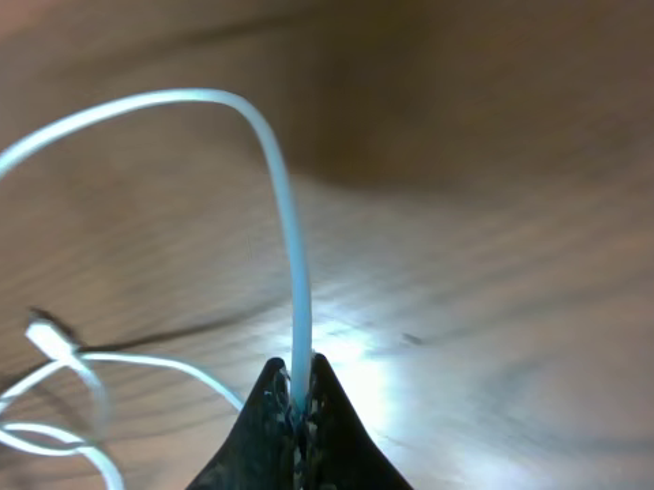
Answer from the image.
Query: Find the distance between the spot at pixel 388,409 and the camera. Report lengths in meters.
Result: 0.168 m.
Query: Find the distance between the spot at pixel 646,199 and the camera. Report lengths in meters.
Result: 0.142 m.
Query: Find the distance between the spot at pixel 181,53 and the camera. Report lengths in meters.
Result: 0.147 m.
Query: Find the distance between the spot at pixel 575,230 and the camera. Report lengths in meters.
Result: 0.147 m.
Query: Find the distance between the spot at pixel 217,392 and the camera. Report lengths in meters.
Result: 0.175 m.
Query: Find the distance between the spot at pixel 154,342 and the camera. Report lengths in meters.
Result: 0.173 m.
